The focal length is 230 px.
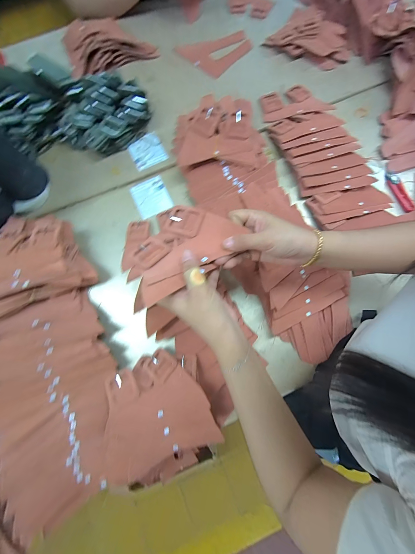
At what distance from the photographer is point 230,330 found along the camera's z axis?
26.4 cm

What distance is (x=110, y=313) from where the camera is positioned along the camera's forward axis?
0.462m

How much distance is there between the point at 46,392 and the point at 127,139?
0.516 m

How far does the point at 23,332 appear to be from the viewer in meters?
0.404

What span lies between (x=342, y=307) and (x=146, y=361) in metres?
0.372

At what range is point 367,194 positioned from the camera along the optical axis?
0.454 m

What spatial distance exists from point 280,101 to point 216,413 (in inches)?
26.98

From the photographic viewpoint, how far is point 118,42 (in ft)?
1.726

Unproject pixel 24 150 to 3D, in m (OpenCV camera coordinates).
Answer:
(-0.395, -0.274, 0.499)

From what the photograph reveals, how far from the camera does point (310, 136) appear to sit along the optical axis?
1.570ft

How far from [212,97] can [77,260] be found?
44.1 cm

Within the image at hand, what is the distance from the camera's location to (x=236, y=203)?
433 mm

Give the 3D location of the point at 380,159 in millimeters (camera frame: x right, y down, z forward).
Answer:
(394, -267, 494)

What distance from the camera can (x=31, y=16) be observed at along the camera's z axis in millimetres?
1263

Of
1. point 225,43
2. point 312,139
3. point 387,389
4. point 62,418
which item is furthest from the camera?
point 225,43

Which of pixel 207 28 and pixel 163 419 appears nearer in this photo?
pixel 163 419

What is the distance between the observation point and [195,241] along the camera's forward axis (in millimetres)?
315

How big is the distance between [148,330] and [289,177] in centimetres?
43.8

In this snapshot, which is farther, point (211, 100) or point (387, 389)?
point (211, 100)

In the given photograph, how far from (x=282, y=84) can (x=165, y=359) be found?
2.360 ft

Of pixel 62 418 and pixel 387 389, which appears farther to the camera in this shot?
pixel 62 418

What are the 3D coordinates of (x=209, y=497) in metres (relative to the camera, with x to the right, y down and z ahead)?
(0.012, 0.966, 1.048)

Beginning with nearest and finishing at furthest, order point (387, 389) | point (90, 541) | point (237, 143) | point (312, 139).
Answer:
point (387, 389) → point (237, 143) → point (312, 139) → point (90, 541)
